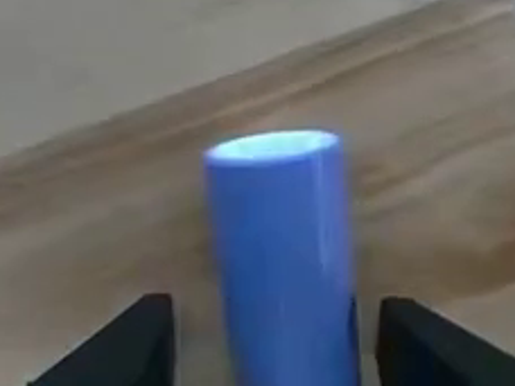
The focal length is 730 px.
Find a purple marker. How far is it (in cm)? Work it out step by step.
Pixel: (283, 314)
Edges: (237, 375), (358, 366)
Apparent span = √((358 - 237)² + (375 - 366)²) = 121 px
Real span ≈ 1.6 cm
Distance = focal length × real span / apparent span = 730 × 1.6 / 121 = 9.7 cm
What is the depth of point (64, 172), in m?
0.10
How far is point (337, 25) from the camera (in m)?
0.10
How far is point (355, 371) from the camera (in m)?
0.10
